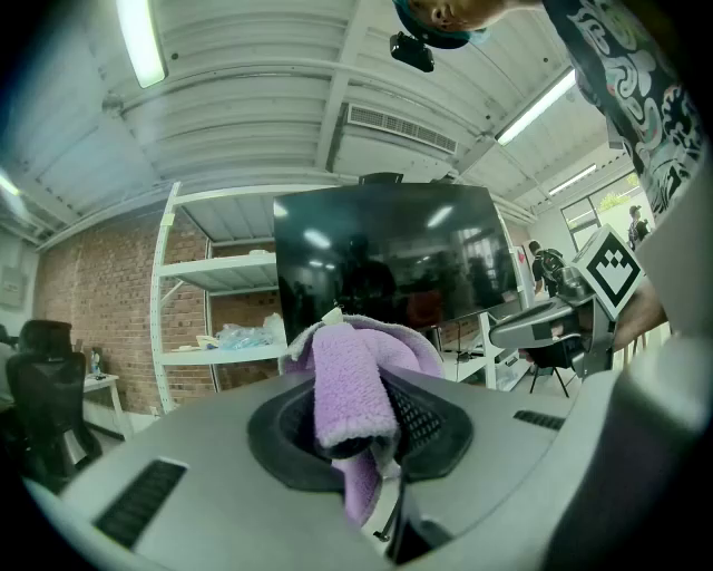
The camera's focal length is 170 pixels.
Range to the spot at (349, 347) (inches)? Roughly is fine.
Approximately 3 in
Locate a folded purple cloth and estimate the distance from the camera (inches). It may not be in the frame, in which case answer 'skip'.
(351, 390), 2 in
